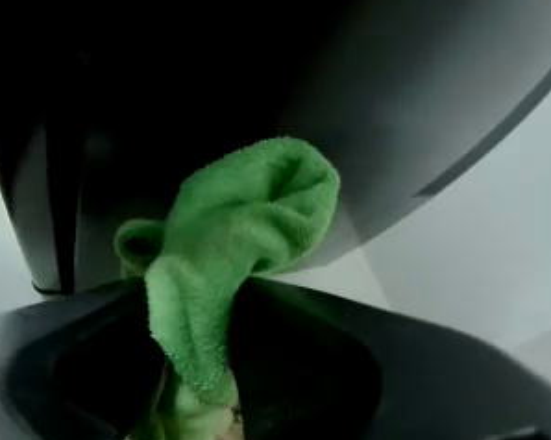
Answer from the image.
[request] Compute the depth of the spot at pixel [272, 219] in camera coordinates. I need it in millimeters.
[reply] 101
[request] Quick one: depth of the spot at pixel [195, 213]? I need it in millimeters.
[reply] 97
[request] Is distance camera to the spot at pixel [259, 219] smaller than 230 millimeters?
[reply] yes
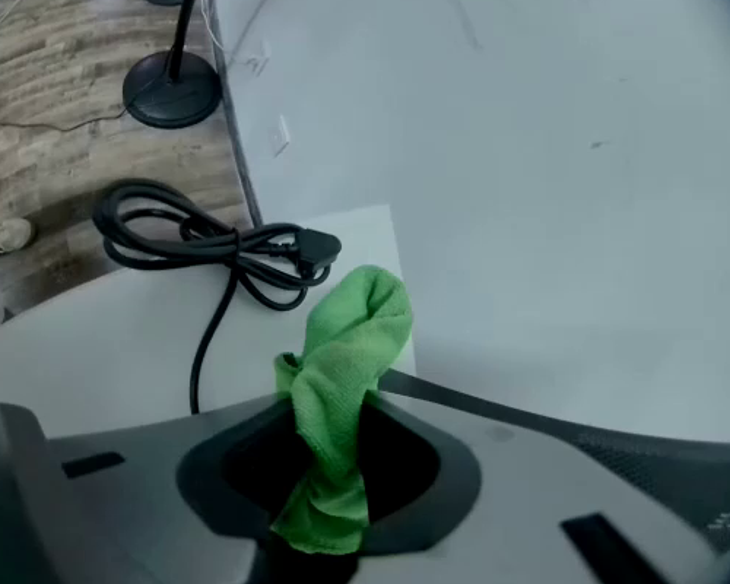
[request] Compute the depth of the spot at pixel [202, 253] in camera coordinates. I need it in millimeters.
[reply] 116
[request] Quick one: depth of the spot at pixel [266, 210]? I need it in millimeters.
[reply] 752
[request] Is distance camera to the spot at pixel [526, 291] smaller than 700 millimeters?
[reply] yes
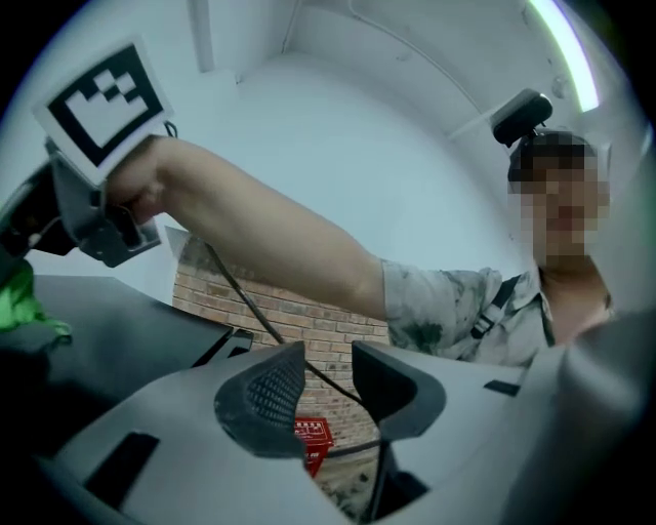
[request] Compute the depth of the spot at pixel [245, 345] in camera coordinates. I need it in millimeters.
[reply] 204
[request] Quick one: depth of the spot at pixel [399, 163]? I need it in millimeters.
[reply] 847
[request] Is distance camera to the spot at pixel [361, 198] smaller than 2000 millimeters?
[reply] yes
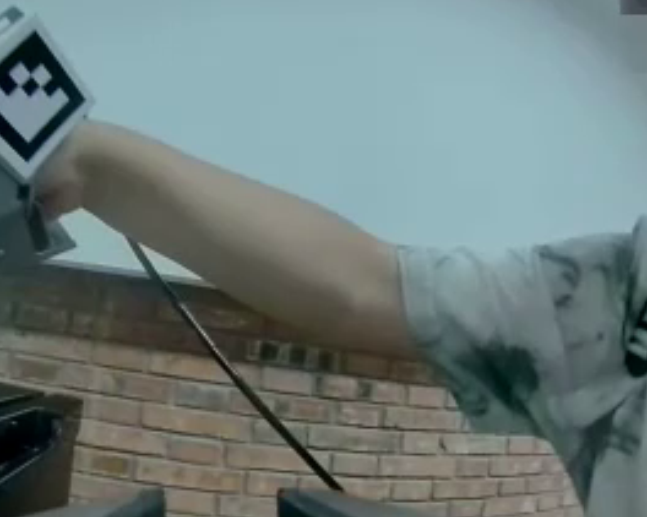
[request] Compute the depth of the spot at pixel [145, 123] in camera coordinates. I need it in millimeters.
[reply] 657
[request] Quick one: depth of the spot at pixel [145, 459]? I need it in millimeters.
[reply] 627
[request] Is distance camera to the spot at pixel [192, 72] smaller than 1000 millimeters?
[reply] yes
